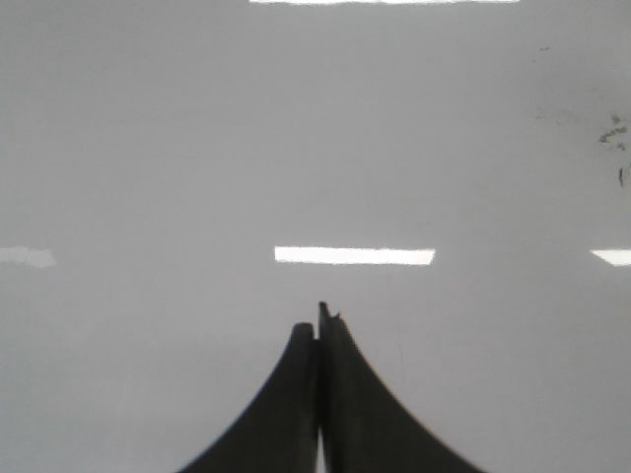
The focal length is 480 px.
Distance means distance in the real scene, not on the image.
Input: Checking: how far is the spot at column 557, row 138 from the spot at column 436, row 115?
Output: Roughly 0.097 m
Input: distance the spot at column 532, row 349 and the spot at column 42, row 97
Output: Roughly 0.427 m
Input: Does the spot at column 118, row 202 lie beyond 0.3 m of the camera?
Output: Yes
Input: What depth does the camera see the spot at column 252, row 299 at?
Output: Roughly 0.366 m
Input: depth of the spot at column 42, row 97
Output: Roughly 0.396 m
